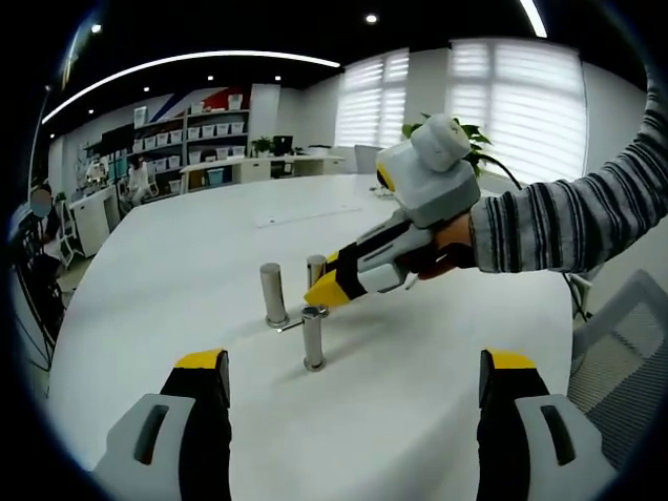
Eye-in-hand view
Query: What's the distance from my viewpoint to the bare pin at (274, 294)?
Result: 20.1 cm, roughly.
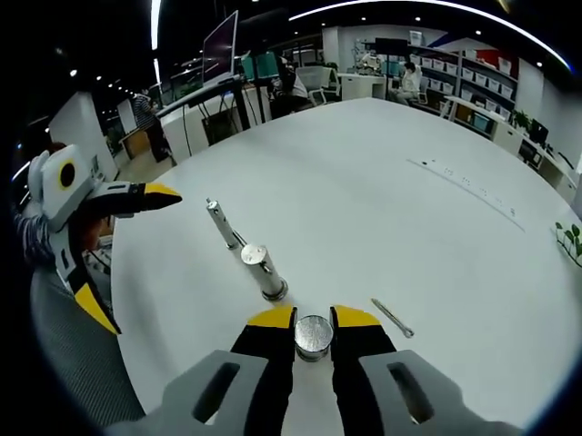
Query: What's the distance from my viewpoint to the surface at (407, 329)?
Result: 13.3 cm, roughly.
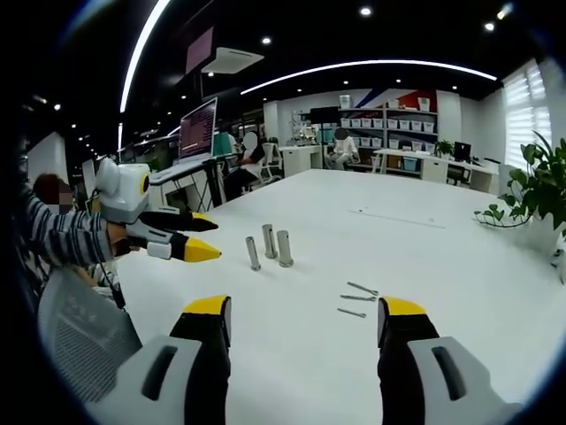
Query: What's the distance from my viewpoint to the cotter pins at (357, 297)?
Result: 24.5 cm, roughly.
